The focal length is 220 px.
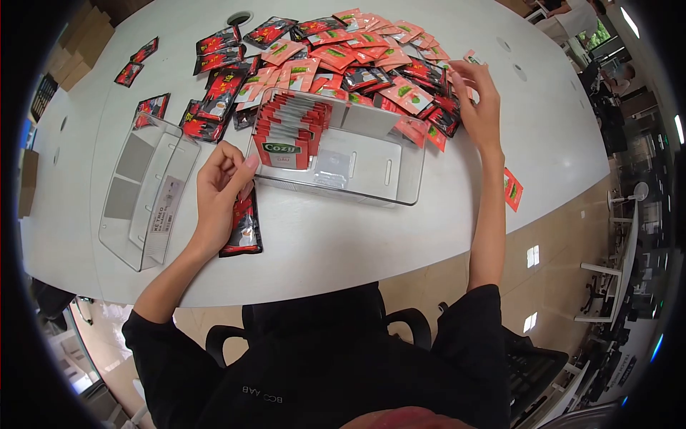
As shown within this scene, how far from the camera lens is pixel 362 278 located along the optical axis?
0.30 metres

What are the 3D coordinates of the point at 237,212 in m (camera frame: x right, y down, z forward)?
(-0.157, 0.018, 0.269)

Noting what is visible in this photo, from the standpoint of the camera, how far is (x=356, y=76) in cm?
31.6

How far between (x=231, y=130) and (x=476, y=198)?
430mm

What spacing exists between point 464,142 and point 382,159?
0.17m

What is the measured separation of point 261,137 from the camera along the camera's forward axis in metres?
0.23

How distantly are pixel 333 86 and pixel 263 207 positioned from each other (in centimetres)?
20.5

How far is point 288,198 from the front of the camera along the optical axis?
293mm

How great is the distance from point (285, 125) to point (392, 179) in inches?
6.91

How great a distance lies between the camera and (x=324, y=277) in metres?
0.29

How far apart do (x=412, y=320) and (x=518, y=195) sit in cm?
43.0

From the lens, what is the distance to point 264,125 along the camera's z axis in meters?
0.23

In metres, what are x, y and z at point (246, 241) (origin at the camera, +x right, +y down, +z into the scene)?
(-0.143, 0.056, 0.266)

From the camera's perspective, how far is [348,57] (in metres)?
0.31

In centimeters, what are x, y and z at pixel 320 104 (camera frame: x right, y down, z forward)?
(-4.0, -11.2, 24.3)

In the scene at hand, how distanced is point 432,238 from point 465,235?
0.07 metres

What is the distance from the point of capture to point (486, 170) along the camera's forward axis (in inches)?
11.64

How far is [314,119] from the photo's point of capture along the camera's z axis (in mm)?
245
